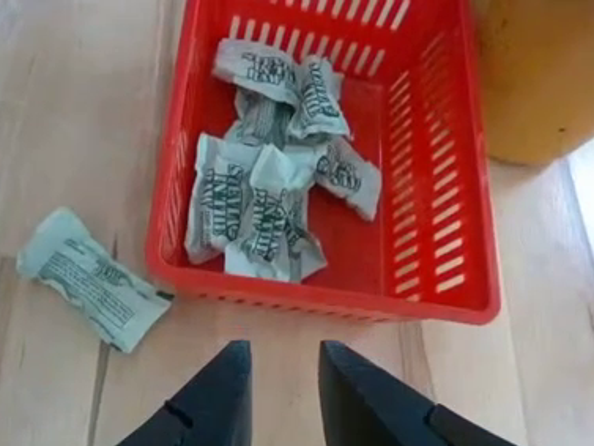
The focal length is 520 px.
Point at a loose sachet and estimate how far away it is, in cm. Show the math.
Pixel: (95, 276)
Edge pixels: (34, 232), (147, 330)
Span in pixels = sqrt((147 - 34)^2 + (330 - 232)^2) = 150 px
Actual span: about 5.8 cm
Distance from the camera = focal length * actual span / span in pixels = 520 * 5.8 / 150 = 20.1 cm
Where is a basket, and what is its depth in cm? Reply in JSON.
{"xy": [378, 158], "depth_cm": 24.0}
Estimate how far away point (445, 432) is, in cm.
6.6
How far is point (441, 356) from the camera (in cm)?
21.6
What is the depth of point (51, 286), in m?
0.188
